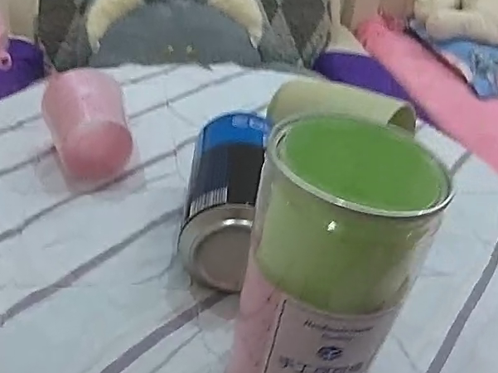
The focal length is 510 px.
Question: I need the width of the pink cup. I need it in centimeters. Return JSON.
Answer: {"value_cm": 6}

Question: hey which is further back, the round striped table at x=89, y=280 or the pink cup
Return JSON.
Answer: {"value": "pink cup"}

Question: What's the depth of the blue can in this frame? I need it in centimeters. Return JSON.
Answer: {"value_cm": 26}

